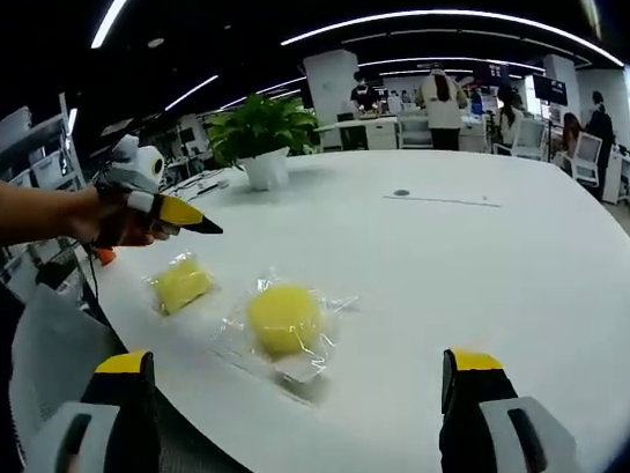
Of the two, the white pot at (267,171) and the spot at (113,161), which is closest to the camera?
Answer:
spot at (113,161)
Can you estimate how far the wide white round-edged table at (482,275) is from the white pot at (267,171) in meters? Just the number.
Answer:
0.682
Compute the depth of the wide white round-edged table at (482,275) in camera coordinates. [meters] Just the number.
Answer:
0.276
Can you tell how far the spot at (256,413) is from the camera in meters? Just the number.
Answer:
0.181
